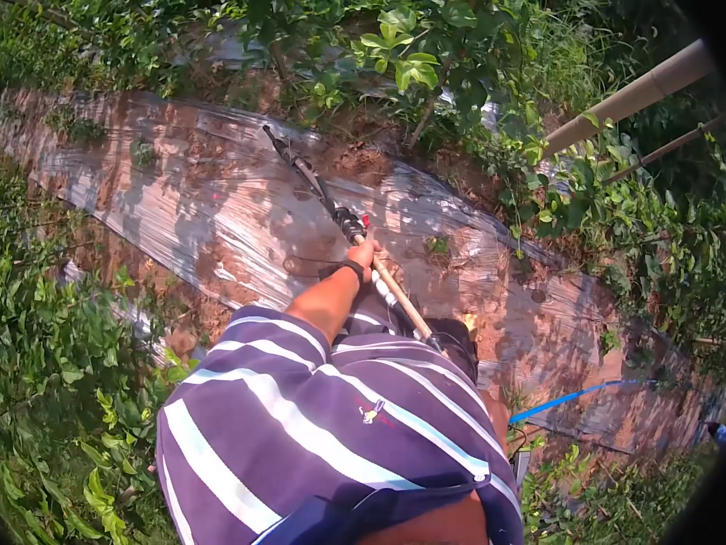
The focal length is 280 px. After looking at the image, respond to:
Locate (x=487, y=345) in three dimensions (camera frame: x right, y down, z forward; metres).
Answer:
(0.666, 0.388, 1.347)

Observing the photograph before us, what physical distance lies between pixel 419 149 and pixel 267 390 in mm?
1313

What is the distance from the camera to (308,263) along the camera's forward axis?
4.203ft

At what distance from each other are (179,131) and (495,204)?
184.9cm

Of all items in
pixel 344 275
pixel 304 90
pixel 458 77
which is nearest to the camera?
pixel 344 275

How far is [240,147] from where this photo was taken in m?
1.319

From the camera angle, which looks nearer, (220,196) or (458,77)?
(458,77)

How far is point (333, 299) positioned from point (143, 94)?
209.0 centimetres

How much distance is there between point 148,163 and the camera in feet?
4.179

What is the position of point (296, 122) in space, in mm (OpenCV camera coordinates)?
(-325, -769, 1258)

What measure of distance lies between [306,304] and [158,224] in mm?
1390

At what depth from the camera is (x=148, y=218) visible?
1256mm

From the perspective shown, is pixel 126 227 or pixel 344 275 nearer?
pixel 344 275

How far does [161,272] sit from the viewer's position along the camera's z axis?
1.298 meters

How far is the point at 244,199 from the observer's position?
51.17 inches

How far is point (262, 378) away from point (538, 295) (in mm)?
1513

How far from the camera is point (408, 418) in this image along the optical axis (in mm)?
209

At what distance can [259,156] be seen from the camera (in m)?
1.319

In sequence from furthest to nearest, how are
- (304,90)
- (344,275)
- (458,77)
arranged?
(304,90) → (458,77) → (344,275)

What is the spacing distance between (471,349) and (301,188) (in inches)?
40.15

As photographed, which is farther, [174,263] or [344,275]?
[174,263]

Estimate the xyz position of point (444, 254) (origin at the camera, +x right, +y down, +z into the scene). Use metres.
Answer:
(0.380, -0.083, 1.269)

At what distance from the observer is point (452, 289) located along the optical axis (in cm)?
129.9
